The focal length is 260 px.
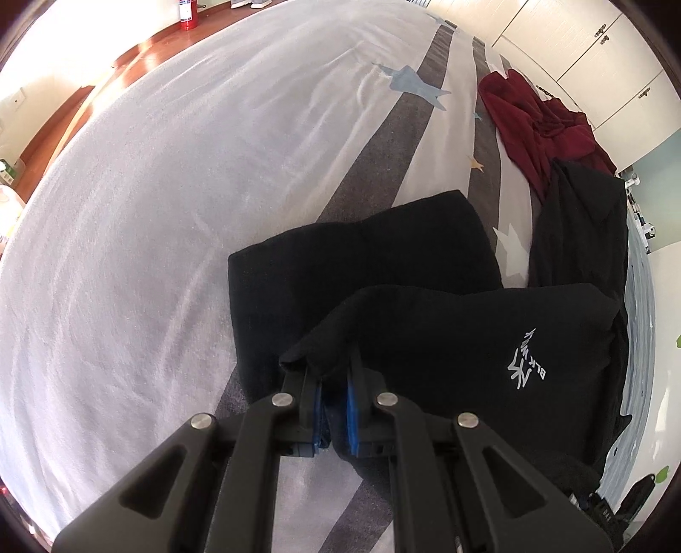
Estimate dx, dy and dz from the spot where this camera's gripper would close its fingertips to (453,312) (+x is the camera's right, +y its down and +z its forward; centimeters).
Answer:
(7.1, -1.5, 1.1)

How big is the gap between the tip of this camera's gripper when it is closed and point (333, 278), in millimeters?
42

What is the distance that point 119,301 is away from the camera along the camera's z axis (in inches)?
5.27

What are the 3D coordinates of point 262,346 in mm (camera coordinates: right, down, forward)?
(-39, 38, 138)

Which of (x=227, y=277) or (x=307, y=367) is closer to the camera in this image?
(x=307, y=367)

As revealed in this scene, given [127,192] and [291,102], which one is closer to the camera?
[127,192]

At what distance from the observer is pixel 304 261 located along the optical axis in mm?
153

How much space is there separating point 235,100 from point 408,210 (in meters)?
0.198

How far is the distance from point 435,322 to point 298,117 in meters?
0.213

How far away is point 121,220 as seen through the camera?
0.480 ft

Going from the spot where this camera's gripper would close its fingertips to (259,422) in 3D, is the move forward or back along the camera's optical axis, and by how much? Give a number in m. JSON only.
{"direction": "back", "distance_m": 0.064}

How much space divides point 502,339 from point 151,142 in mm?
319

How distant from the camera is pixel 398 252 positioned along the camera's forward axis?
0.564ft

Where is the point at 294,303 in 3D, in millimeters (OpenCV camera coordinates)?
(-21, 14, 144)

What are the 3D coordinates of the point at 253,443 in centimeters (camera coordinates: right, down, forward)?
(-2.1, 4.4, 5.8)

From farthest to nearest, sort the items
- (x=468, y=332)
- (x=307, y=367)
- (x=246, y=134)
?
(x=246, y=134), (x=468, y=332), (x=307, y=367)

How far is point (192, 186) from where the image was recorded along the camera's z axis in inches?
6.65

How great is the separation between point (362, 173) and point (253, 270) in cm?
12.6

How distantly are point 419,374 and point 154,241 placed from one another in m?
0.194

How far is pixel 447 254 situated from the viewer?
0.577 feet

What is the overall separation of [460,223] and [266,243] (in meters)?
0.146

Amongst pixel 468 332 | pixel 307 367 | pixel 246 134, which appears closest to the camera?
pixel 307 367

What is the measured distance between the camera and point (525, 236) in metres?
0.256

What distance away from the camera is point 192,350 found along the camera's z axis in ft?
0.464

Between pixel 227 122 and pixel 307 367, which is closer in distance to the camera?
pixel 307 367

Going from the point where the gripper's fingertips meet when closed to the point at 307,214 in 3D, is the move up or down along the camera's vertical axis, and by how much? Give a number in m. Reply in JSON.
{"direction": "up", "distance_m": 0.081}

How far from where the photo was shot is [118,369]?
0.122 m
